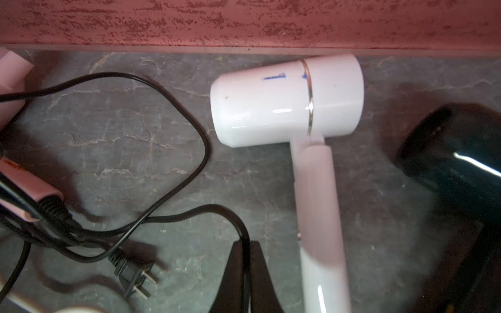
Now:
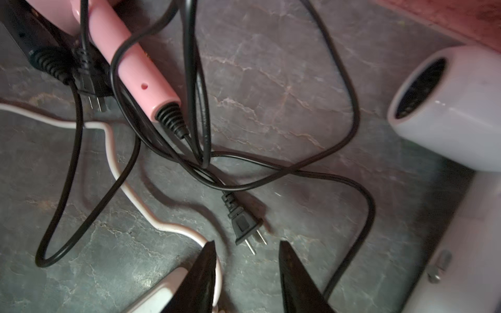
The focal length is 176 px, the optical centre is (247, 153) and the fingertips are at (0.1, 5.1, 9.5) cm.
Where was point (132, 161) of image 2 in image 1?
[18, 267]
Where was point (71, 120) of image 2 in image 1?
out of view
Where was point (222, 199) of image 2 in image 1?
[110, 261]
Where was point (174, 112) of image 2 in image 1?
[48, 204]
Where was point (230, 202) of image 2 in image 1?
[115, 259]
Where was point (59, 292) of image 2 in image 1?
out of view
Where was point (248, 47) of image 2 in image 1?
[113, 122]
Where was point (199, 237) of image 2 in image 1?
[92, 309]
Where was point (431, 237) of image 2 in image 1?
[292, 204]
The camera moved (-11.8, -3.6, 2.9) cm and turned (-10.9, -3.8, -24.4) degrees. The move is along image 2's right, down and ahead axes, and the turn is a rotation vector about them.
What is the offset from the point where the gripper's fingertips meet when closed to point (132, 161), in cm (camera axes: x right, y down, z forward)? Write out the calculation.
Same point in image 1: (18, 267)
Lens distortion: small
With the camera's turn undone = (18, 267) rotated by (10.9, 3.8, 24.4) degrees = (40, 132)
Disparity in x = 40 - 132 = -92 px
Pixels from centre = 40 - 247 = -207 px
Depth = (focal length * move right - pixels from centre * move ahead) / disparity = (176 * (-11.8) - (-207) * 2.9) / (-92) = (-2076.8 - (-600.3)) / (-92) = -1476.5 / (-92) = 16.0 cm
Right of the camera = (x - centre x) * depth / focal length = (132 - 247) * 16.0 / 176 = -10.5 cm
Down from the camera = (y - centre y) * depth / focal length = (161 - 153) * 16.0 / 176 = 0.7 cm
From the fingertips = (right, down, depth) - fingertips = (-10.5, 0.7, 16.0) - (0.1, 5.1, 9.5) = (-10.6, -4.4, 6.5) cm
Is that point where the fingertips would close? no
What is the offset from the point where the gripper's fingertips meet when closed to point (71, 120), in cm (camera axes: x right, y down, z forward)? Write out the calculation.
Same point in image 1: out of view, so can't triangulate
Estimated depth: about 19.1 cm
Right of the camera: about -19.2 cm
Down from the camera: about -3.3 cm
From the fingertips = (right, down, depth) - fingertips = (-19.2, -3.3, 19.1) - (0.1, 5.1, 9.5) = (-19.3, -8.4, 9.6) cm
Is that point where the fingertips would close? no
